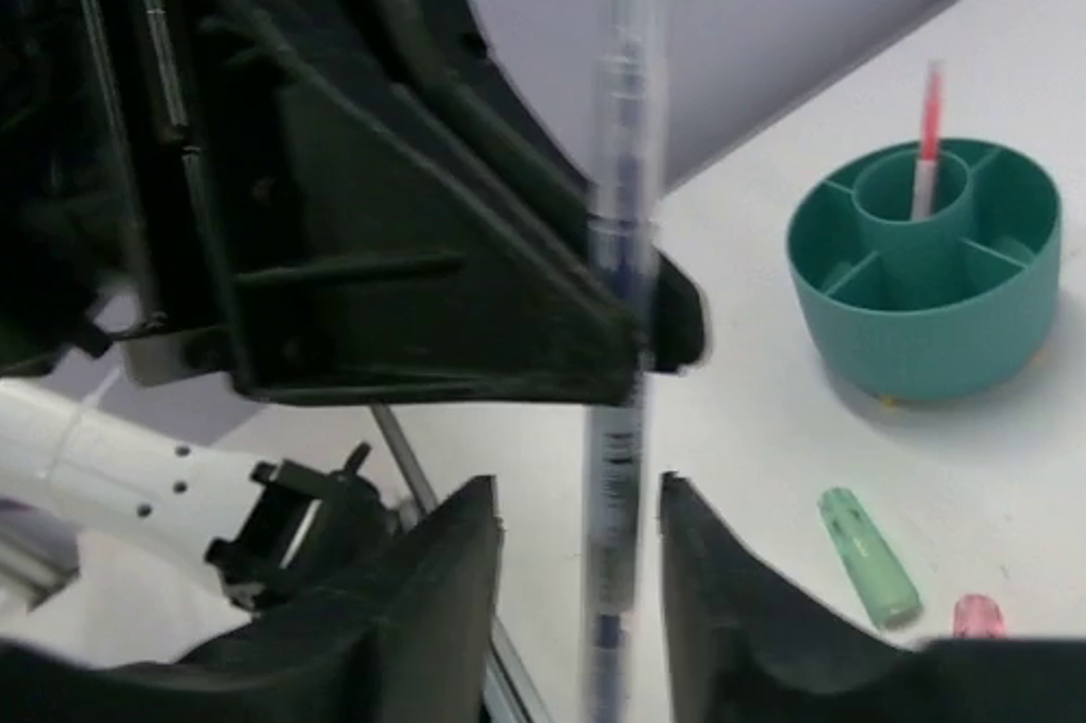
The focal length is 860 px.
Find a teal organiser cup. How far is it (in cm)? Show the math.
Location: (963, 341)
Opposite edges: (914, 144), (944, 401)
Span in the image = sqrt((944 - 914)^2 + (401 - 144)^2) = 259 px
Physical span: about 14.7 cm
Distance from the camera = focal length * physical span / span in the image = 860 * 14.7 / 259 = 48.8 cm
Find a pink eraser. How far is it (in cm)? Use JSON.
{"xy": [978, 617], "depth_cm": 41.5}
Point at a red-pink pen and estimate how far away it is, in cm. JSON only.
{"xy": [928, 135], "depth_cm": 46.6}
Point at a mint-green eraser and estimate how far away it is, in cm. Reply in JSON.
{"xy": [872, 556], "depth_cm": 45.2}
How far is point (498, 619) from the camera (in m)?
0.53
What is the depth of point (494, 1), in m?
0.65
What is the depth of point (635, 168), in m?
0.12
